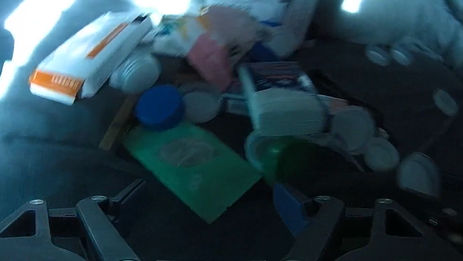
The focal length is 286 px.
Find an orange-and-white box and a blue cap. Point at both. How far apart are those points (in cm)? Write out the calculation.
Orange-and-white box: at (85, 61), depth ≈ 23.2 cm
Blue cap: at (160, 107), depth ≈ 21.2 cm
Offset in the image plane ≈ 8.5 cm
Depth offset = 23.2 - 21.2 = 2.0 cm
Distance = sqrt(offset in the image plane^2 + depth offset^2) = sqrt(8.5^2 + 2.0^2) = 8.7 cm
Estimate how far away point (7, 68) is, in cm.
24.6
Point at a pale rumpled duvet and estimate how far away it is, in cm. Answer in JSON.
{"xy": [395, 15], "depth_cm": 36.2}
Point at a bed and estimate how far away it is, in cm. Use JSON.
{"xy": [17, 159], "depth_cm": 17.0}
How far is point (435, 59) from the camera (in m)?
0.37
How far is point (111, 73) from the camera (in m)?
0.24
